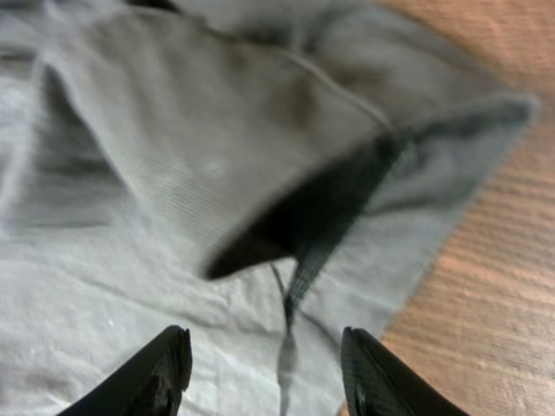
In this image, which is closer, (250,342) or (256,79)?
(256,79)

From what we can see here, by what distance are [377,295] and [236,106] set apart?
0.076 m

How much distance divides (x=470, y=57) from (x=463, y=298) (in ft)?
0.226

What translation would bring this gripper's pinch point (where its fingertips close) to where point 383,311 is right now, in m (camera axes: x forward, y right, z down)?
(0.031, 0.038, 0.000)

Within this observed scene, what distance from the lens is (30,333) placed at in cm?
20.8

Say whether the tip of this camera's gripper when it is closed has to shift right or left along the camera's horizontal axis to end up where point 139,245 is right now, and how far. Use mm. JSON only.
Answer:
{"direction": "left", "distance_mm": 57}

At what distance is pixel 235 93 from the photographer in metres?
0.119

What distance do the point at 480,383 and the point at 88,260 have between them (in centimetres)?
16.7

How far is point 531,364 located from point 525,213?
0.155ft

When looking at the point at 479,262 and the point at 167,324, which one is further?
the point at 167,324

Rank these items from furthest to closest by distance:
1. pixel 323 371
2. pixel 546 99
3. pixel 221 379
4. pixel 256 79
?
pixel 221 379 → pixel 323 371 → pixel 256 79 → pixel 546 99

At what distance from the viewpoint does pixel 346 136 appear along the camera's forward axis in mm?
113

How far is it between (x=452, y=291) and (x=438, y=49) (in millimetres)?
70

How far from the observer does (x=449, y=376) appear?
0.124 metres

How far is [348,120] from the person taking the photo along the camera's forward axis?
0.112 meters

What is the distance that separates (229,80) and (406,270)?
82mm

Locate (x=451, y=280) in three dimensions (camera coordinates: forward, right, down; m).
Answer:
(0.115, 0.052, 0.022)

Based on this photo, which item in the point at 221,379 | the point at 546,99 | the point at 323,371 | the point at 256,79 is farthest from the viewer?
the point at 221,379

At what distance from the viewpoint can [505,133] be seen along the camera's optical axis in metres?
0.098

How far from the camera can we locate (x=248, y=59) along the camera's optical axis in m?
0.118

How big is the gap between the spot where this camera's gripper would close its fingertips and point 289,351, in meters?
0.055

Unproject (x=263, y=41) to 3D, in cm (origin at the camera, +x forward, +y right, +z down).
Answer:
(11.7, -0.5, -5.2)

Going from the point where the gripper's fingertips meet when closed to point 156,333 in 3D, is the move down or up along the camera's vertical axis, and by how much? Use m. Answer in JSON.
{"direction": "down", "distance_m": 0.023}

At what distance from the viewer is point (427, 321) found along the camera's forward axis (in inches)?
4.77

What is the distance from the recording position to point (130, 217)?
16.1 centimetres

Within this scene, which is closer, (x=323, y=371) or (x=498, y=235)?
(x=498, y=235)

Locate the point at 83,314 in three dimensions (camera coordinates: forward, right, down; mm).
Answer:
(187, -99, 54)
